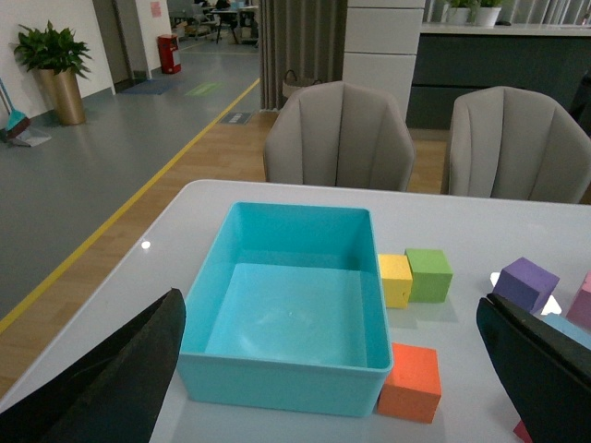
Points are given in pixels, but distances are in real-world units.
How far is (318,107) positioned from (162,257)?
596mm

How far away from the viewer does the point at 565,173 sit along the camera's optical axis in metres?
0.988

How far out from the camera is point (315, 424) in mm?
415

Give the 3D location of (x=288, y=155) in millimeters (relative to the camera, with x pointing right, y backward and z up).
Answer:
(-18, -1044, 202)

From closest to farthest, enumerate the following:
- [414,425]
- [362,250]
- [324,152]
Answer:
[414,425] → [362,250] → [324,152]

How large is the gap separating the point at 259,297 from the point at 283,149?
55.4cm

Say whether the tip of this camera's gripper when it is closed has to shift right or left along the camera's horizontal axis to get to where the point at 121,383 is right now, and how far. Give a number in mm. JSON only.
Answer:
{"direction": "left", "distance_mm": 42}

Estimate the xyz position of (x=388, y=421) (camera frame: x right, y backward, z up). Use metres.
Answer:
(0.107, -0.418, -0.222)

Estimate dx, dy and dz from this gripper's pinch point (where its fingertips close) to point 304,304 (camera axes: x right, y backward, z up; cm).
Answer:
(0.6, -47.3, -9.9)

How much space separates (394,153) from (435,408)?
738mm

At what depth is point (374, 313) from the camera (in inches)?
18.51

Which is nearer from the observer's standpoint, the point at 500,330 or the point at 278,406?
the point at 500,330

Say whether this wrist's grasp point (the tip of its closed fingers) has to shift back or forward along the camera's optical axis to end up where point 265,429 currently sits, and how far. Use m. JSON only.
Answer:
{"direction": "forward", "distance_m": 0.310}

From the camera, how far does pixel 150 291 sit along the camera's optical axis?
1.986 feet

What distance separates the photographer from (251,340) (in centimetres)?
51.5

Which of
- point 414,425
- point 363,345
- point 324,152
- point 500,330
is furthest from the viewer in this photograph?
point 324,152

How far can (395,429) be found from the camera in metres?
0.409

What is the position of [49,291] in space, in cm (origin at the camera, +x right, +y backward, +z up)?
(-111.2, -165.4, -29.1)

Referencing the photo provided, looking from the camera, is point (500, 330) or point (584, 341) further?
point (584, 341)

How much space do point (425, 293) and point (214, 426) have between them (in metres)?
0.352

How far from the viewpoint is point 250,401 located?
0.423m

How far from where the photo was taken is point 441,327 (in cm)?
53.6

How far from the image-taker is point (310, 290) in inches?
23.67

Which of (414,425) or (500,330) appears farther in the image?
(414,425)

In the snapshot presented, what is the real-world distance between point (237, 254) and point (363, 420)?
13.62 inches

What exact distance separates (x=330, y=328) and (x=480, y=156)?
2.500 ft

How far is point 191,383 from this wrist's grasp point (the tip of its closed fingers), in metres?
0.369
